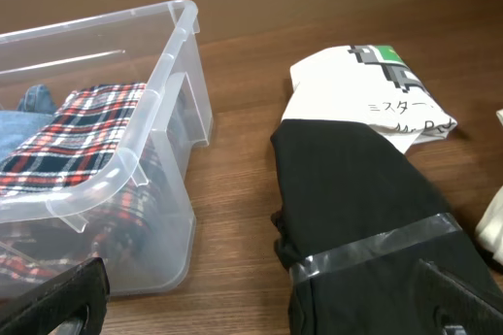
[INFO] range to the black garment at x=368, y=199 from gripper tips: 129 millimetres
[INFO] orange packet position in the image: no orange packet in view
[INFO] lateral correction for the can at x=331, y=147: can not visible
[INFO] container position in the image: x=168, y=112
